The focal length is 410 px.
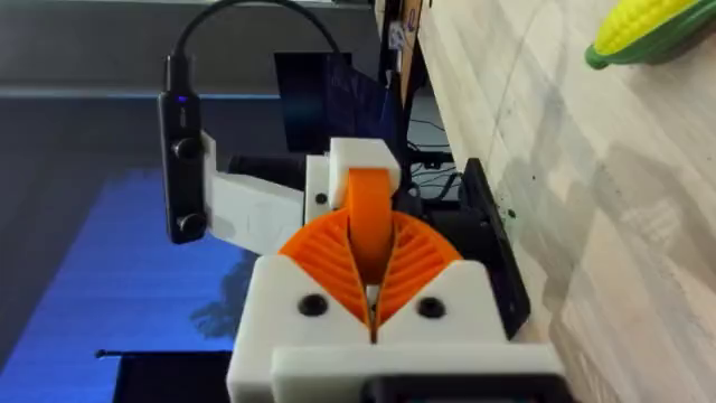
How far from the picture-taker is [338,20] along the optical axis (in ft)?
9.207

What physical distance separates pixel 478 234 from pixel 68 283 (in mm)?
1925

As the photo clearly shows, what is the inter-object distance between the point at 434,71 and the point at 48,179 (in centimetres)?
220.5

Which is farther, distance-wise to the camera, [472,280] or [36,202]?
[36,202]

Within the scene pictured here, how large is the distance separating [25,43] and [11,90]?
13.88 inches

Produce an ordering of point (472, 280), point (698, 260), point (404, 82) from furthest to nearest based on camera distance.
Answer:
point (404, 82) → point (698, 260) → point (472, 280)

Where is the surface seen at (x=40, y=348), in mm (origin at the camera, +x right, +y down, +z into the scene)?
(-1228, 584, 1553)

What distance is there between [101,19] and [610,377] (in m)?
3.349

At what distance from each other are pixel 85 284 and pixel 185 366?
3.374ft

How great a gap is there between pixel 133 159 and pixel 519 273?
2.337m

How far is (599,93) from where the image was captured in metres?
0.271

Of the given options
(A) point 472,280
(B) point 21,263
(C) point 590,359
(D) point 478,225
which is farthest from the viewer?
(B) point 21,263

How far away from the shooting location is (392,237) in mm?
175

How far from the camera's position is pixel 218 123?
2.791 m

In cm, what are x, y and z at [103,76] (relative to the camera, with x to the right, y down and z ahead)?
(-162.4, -74.3, 255.0)

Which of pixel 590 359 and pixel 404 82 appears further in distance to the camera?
pixel 404 82

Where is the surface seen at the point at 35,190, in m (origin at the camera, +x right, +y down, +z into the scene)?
(-1.623, -0.023, 2.017)

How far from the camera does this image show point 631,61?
21.5 cm

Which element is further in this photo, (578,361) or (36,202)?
(36,202)

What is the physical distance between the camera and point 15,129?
2274mm

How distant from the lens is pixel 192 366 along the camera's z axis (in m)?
1.024

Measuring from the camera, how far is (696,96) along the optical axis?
0.199 meters

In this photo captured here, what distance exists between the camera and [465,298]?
14.0cm
